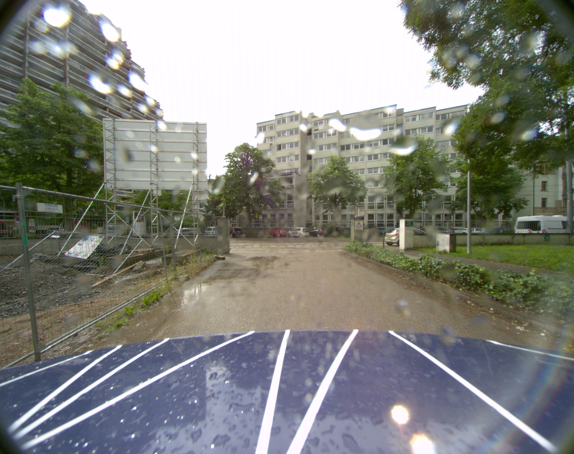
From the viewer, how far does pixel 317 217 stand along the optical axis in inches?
1863

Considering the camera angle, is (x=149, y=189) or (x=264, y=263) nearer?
(x=264, y=263)

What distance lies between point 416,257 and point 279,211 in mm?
31764

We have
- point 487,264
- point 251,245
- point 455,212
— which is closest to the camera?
point 487,264

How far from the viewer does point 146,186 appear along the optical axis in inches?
401

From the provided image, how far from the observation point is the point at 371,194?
4154cm

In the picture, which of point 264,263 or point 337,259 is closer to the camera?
point 264,263

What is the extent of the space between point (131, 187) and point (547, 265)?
16969 millimetres

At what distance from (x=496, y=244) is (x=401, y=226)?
593 cm

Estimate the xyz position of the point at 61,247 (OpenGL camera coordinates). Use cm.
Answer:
(-1142, -93, -1016)

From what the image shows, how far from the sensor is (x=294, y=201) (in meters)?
38.6

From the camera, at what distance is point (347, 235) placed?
1187 inches

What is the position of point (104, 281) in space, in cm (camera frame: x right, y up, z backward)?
(-591, -169, -650)

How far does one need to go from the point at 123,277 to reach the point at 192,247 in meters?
3.59

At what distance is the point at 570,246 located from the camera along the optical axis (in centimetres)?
1212

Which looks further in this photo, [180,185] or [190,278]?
[180,185]

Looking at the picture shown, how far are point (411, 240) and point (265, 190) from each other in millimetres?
25288

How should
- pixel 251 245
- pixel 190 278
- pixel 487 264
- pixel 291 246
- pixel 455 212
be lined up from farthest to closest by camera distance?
pixel 455 212
pixel 251 245
pixel 291 246
pixel 487 264
pixel 190 278

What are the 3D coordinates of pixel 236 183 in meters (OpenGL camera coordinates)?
(-7.42, 6.52, -28.99)

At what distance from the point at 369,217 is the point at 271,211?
20.3 m

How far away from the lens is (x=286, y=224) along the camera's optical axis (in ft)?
129

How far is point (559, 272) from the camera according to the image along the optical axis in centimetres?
578

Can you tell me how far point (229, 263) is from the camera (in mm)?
8953
